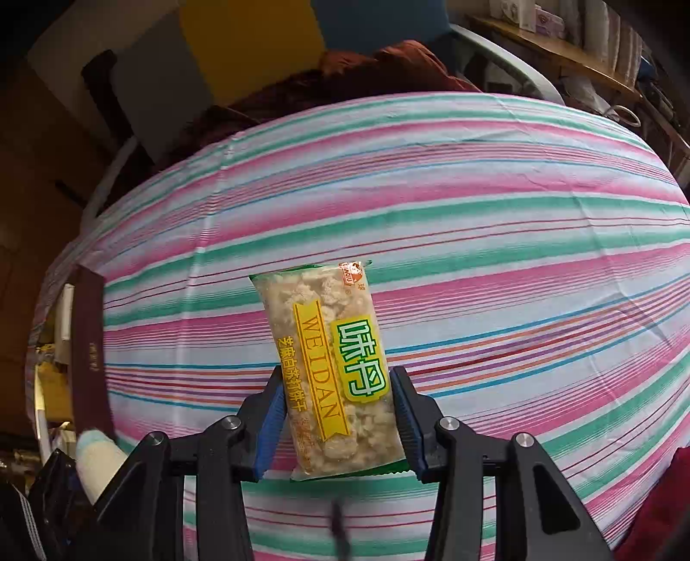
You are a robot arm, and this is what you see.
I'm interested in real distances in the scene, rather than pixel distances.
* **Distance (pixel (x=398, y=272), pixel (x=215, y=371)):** 14.3 cm
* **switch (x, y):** switch not found
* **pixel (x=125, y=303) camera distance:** 22.7 cm
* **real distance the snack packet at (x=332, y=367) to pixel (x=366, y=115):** 26.9 cm
